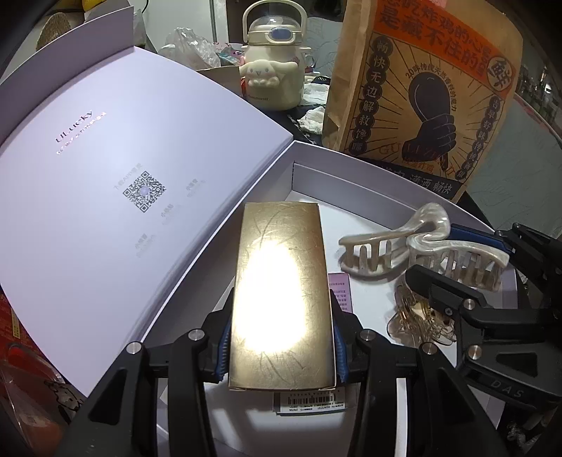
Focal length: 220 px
Which one is closer up, the surface at column 137, row 303 or the surface at column 210, row 117? The surface at column 137, row 303 is closer.
Camera-to-surface at column 250, row 362 range? 0.073m, roughly.
Please tell me the depth of the surface at column 200, row 185 as seen from the camera. Approximately 0.113m.
Which of the surface at column 170, row 166 and the surface at column 254, row 200 is at the greater distance from the camera? It would be the surface at column 254, row 200.
